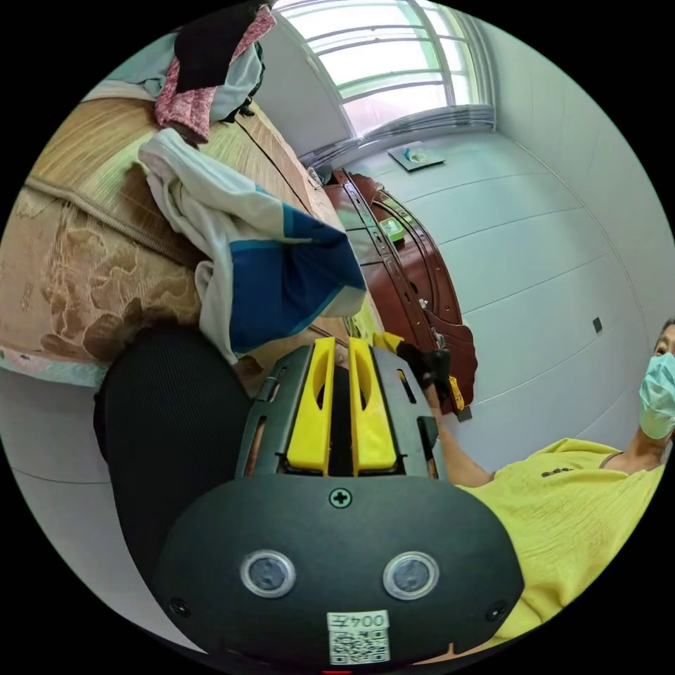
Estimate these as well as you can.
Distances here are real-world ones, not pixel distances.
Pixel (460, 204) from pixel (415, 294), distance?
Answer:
1.15 m.
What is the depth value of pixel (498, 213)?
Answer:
1.24 m.
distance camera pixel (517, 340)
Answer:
1.07 m.
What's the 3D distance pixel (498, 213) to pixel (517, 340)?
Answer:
1.21 m.
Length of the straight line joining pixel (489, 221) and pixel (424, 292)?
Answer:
1.03 m.
